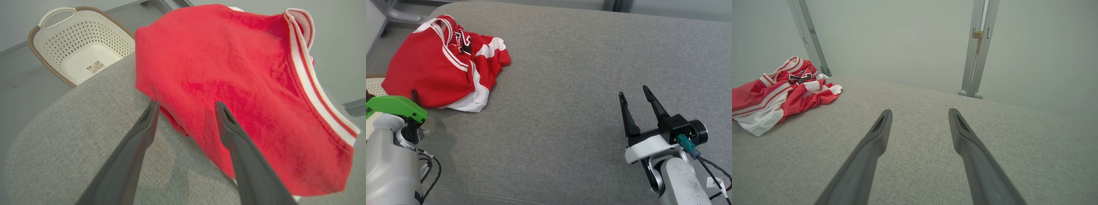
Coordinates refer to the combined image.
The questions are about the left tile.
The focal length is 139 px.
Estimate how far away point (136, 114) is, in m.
0.166
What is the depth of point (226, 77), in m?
0.133
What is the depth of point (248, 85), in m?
0.124
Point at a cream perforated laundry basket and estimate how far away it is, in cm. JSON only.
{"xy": [86, 37], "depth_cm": 49.7}
